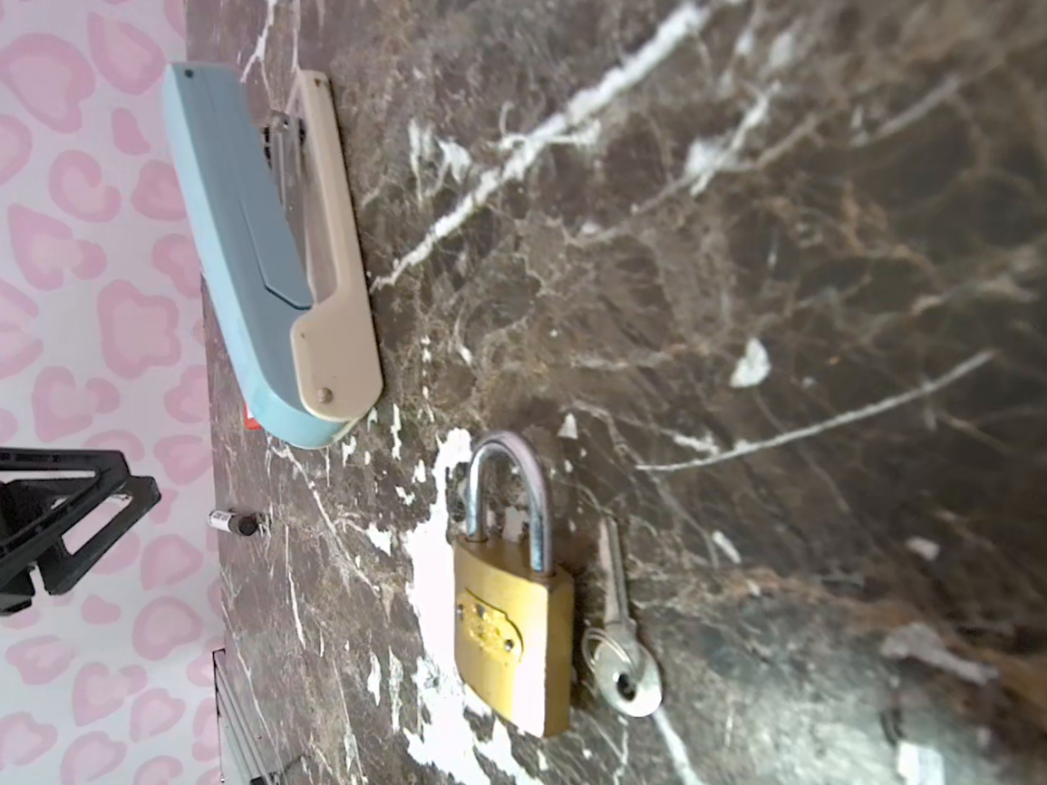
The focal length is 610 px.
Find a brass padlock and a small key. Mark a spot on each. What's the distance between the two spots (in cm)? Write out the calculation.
Brass padlock: pixel (515, 593), depth ≈ 15.6 cm
Small key: pixel (624, 665), depth ≈ 14.3 cm
Difference in the image plane ≈ 2.8 cm
Depth difference = 15.6 − 14.3 = 1.3 cm
Total distance = √(difference in the image plane² + depth difference²) = √(2.8² + 1.3²) = 3.1 cm
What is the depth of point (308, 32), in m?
0.287
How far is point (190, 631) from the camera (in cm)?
71.5
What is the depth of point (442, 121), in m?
0.195
